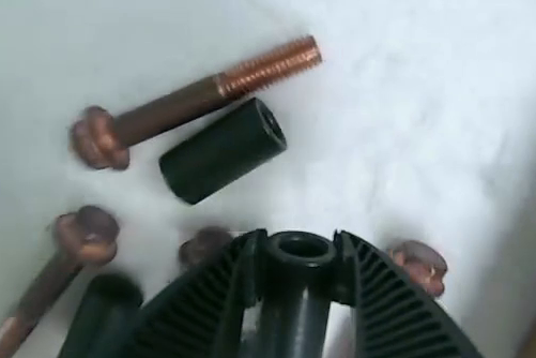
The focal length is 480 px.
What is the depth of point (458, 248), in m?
0.157
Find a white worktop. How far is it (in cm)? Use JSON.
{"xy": [446, 34], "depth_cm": 13.8}
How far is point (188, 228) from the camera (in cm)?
15.9
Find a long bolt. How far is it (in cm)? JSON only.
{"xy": [190, 99], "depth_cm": 13.6}
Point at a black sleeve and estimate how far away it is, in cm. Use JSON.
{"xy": [287, 340], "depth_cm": 12.2}
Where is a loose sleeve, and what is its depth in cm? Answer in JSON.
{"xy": [223, 150], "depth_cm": 13.5}
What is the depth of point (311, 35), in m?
0.133
